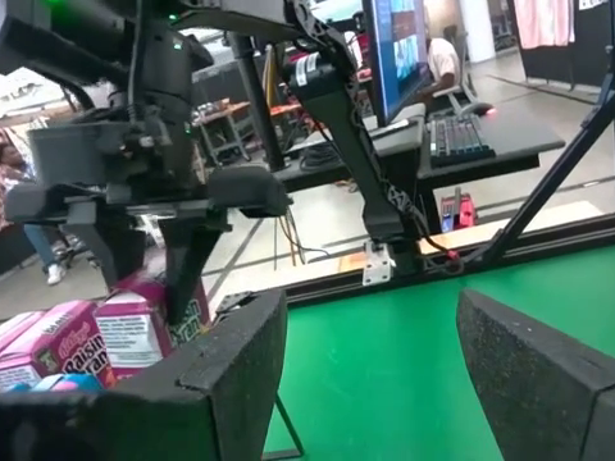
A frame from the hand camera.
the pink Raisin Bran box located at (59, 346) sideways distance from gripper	Left: 21.1 centimeters
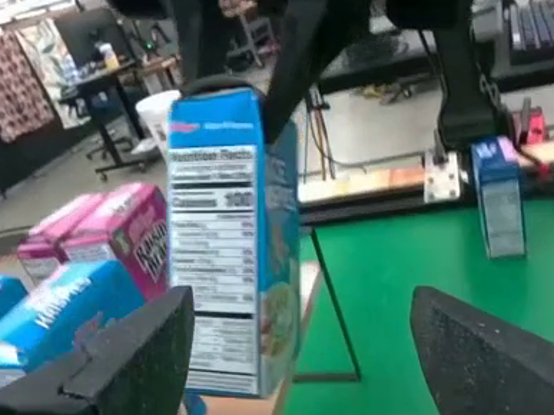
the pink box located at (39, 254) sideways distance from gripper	Left: 16.2 centimeters
